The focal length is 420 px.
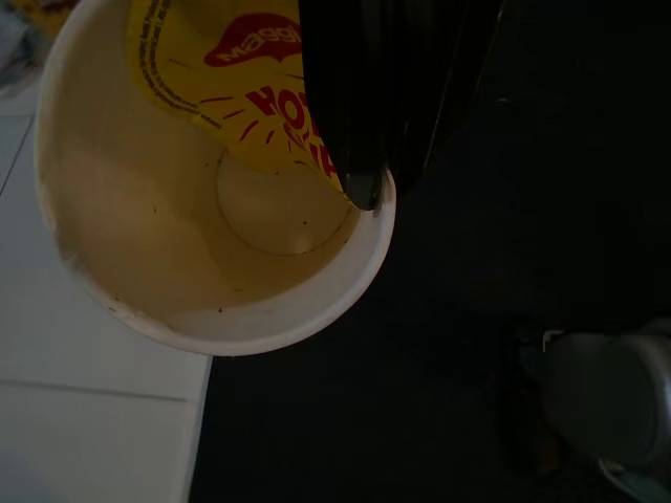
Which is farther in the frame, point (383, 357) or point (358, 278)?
point (383, 357)

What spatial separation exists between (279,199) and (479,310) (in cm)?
45.6

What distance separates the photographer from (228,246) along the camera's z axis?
6.60 inches

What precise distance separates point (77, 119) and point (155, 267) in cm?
4.7

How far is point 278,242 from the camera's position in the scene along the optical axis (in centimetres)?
17.4

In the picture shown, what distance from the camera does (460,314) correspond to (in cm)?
56.4

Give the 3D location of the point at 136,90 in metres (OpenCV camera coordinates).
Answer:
(-0.058, -0.049, 0.121)

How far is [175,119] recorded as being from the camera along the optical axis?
0.477 ft

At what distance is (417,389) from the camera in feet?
1.794

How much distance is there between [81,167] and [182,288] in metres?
0.045

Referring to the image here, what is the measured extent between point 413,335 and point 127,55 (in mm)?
513

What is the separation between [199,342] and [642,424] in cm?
28.6

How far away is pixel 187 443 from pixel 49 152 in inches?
20.33

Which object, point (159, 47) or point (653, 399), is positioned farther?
point (653, 399)

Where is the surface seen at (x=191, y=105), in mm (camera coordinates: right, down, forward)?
(-46, -48, 130)

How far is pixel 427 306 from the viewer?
0.574 meters

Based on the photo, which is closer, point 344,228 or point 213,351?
point 213,351

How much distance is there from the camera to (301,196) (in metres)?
0.171

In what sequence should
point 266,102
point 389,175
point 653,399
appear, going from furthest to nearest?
point 653,399 > point 266,102 > point 389,175

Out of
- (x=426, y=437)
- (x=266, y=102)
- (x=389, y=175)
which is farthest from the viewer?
(x=426, y=437)

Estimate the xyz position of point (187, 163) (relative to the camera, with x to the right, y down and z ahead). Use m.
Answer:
(-0.056, -0.036, 0.158)

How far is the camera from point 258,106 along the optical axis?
0.136 meters

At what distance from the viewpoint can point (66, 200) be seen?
106mm
